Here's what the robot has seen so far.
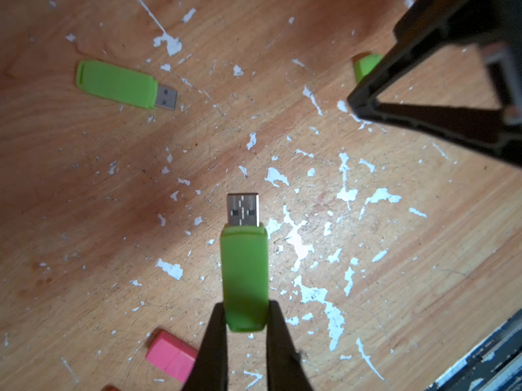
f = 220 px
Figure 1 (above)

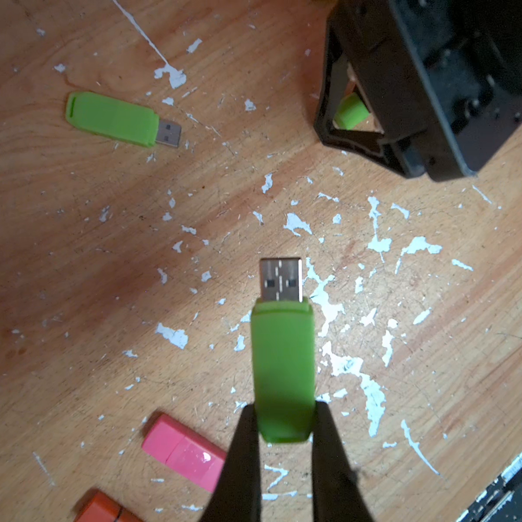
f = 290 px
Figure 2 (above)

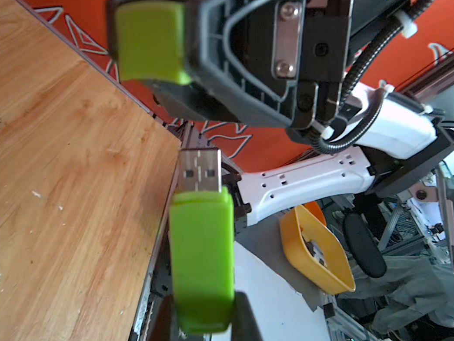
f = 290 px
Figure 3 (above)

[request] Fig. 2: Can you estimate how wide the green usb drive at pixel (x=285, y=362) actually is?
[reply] 1.8 cm
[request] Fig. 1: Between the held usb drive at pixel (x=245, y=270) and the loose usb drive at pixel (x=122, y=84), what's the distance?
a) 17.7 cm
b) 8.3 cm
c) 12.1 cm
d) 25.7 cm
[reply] c) 12.1 cm
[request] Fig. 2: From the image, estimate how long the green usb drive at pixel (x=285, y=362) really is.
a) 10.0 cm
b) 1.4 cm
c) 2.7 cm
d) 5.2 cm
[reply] d) 5.2 cm
